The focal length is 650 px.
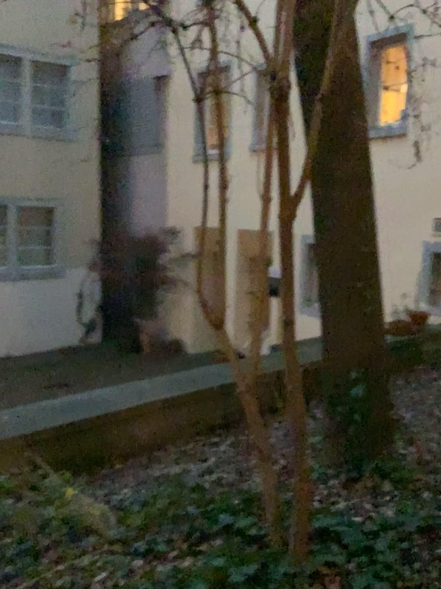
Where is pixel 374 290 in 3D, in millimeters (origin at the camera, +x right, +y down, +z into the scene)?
(830, -21, 3494)

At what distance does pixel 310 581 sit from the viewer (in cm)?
246

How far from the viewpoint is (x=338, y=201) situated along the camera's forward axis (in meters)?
3.40

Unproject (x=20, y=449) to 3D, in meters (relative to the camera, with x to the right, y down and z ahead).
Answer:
(-1.15, 0.89, 3.78)

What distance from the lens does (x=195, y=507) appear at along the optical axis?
3198 mm

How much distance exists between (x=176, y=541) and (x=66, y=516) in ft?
2.14

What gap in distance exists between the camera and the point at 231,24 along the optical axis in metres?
2.55

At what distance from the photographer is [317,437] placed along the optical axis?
11.4 ft

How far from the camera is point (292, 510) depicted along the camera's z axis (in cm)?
261

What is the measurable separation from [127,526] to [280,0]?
2333mm

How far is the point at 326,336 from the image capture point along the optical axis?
3526 mm

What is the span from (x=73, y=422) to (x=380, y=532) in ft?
6.83

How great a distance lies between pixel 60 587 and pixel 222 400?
2.25 metres

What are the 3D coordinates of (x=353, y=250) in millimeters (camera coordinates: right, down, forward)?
(706, -230, 3457)

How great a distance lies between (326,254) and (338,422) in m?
0.91

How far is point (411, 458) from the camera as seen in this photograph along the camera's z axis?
3.14m

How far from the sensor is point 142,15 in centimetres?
307
